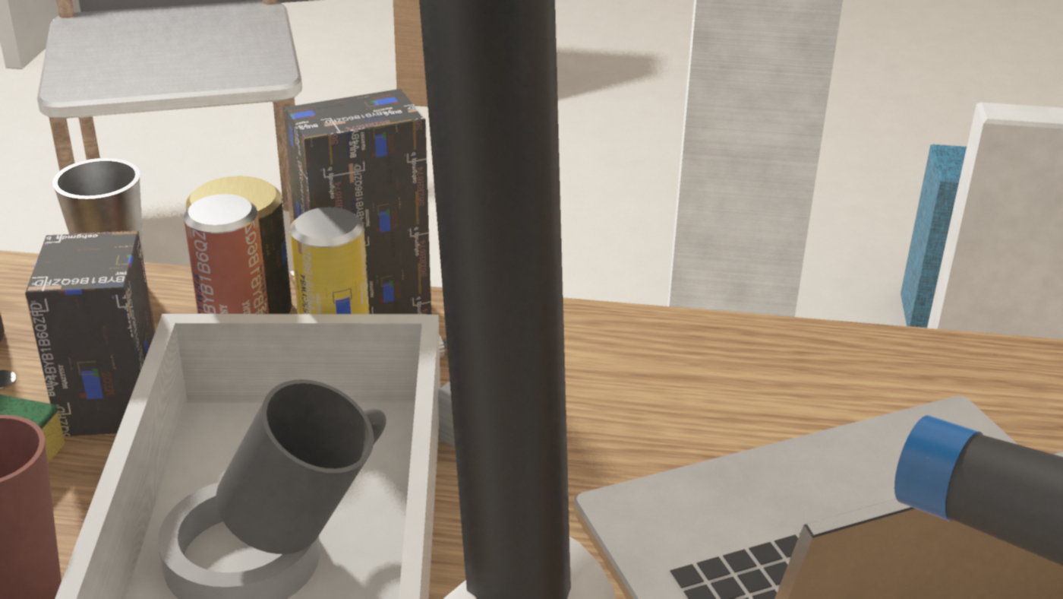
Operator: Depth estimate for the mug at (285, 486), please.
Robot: About 0.781 m.
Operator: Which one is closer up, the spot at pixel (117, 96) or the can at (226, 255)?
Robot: The can at (226, 255).
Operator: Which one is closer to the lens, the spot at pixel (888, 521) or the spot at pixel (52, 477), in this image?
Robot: The spot at pixel (888, 521).
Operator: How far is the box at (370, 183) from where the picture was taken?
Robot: About 1.006 m.
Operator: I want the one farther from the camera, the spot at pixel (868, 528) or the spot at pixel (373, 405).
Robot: The spot at pixel (373, 405).
